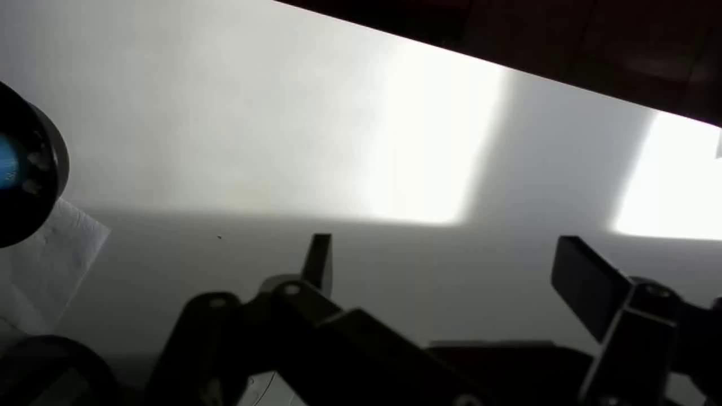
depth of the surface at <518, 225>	46.3 centimetres.
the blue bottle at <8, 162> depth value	43.1 centimetres.
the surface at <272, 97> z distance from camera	44.0 centimetres.
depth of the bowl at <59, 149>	42.8 centimetres.
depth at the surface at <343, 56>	42.8 centimetres.
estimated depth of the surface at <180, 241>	48.3 centimetres.
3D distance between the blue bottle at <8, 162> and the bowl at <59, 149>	5.7 centimetres.
